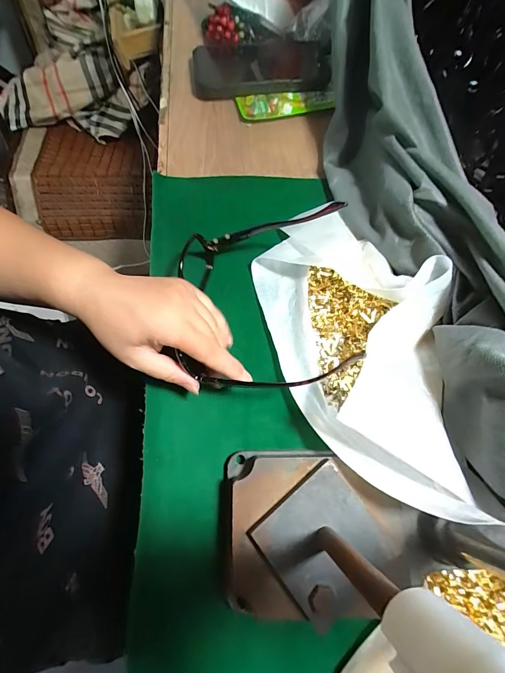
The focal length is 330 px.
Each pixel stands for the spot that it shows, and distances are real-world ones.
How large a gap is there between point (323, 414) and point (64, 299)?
0.23 metres

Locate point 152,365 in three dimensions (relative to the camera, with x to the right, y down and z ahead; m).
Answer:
(-0.077, 0.022, 0.251)

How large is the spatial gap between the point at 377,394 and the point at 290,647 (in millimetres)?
206

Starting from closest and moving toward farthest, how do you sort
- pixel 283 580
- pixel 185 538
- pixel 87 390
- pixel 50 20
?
pixel 283 580 → pixel 185 538 → pixel 87 390 → pixel 50 20

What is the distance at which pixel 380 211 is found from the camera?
12.08 inches

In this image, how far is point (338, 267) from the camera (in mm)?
317

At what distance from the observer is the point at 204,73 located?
1.565 feet

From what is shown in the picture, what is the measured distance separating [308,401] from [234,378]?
80 mm

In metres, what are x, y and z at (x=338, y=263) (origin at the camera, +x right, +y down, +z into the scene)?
(0.084, -0.071, 0.317)

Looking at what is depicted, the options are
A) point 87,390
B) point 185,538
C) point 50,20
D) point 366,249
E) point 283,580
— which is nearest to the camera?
point 283,580

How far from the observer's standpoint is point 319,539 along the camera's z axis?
234mm

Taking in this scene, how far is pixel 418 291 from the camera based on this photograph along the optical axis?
0.28m

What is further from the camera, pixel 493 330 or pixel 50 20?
pixel 50 20

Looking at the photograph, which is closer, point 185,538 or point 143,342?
point 143,342

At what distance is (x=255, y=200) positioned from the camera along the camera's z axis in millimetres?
404

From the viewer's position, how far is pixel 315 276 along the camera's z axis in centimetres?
32.8

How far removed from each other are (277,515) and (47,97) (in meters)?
1.09

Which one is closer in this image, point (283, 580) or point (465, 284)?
point (283, 580)

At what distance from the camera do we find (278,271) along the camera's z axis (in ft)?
1.09

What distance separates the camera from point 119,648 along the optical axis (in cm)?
37.0

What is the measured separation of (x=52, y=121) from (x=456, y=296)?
1051 mm

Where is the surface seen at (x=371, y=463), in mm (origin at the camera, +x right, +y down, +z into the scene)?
(95, 102, 262)

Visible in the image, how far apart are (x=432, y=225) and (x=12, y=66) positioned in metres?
1.52
